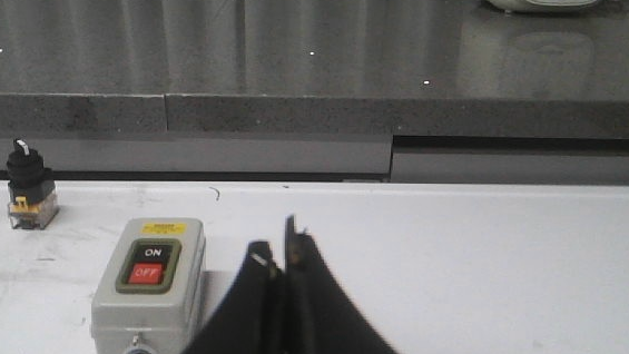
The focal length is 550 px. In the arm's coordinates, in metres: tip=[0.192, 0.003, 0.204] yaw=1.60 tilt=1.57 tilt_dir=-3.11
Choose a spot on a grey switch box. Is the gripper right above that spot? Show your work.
Grey switch box: pixel (149, 292)
Where the gripper would land: below the image
Error right in the image ≈ -0.083 m
Error up in the image ≈ 0.171 m
Image right, in the arm's axes = (cos(yaw), sin(yaw)) = (cos(1.60), sin(1.60)) = (-0.029, 1.000)
Image up, in the arm's axes = (-sin(yaw), cos(yaw)) = (-1.000, -0.029)
Move = error right · image right + error up · image up = -0.083 · (-0.029, 1.000) + 0.171 · (-1.000, -0.029) = (-0.169, -0.088) m
Goal = tip + move = (0.192, 0.003) + (-0.169, -0.088) = (0.023, -0.085) m
Length of the move = √((-0.169)² + (-0.088)²) = 0.191 m
Lined up (within 0.02 m)? 0.191 ≥ 0.02, so no
